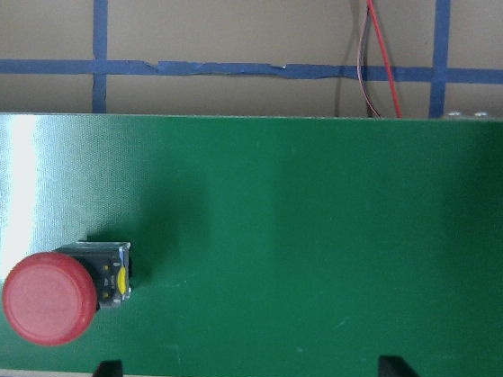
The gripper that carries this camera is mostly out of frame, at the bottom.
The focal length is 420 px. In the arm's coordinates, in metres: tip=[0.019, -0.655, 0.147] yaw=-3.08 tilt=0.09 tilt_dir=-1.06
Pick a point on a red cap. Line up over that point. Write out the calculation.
Red cap: pixel (49, 294)
Going straight down, the gripper lands at: (243, 313)
Offset right in the picture ≈ -0.082 m
Offset up in the picture ≈ 0.026 m
Picture right, in the arm's axes = (cos(yaw), sin(yaw)) = (cos(-3.08), sin(-3.08)) = (-0.998, -0.062)
Picture up, in the arm's axes = (-sin(yaw), cos(yaw)) = (0.062, -0.998)
Move = offset right * picture right + offset up * picture up = -0.082 * (-0.998, -0.062) + 0.026 * (0.062, -0.998) = (0.083, -0.021) m
Target = tip + move = (0.019, -0.655) + (0.083, -0.021) = (0.102, -0.676) m
Length of the move = sqrt(0.083^2 + (-0.021)^2) = 0.086 m
Lined up before moving (within 0.02 m)? 0.086 >= 0.02, so no
